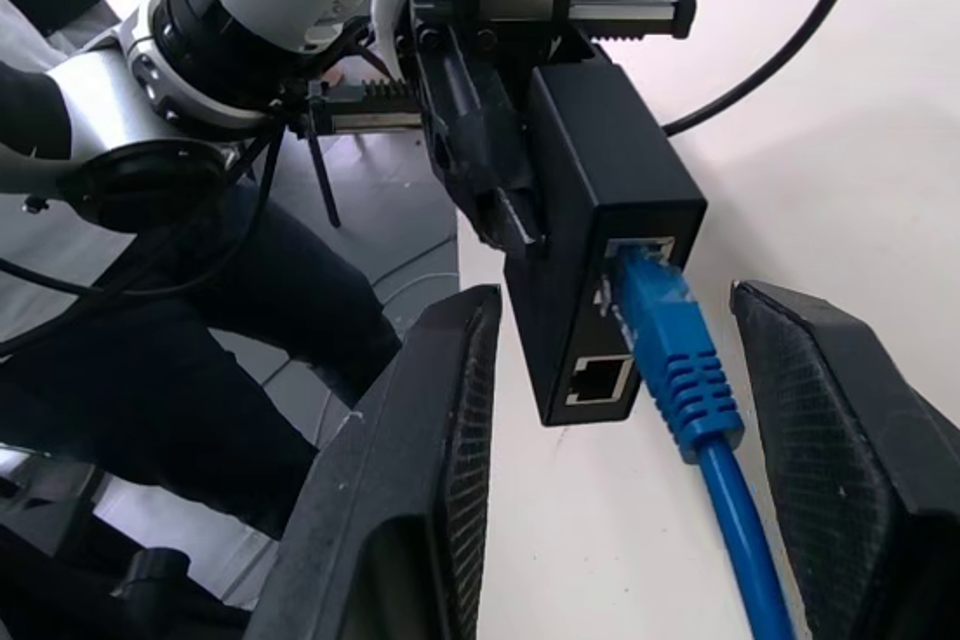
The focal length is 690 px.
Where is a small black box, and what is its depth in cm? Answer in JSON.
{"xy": [616, 183], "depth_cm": 10.8}
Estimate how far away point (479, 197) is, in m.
0.133
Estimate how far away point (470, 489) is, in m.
0.069
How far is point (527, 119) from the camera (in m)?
0.130
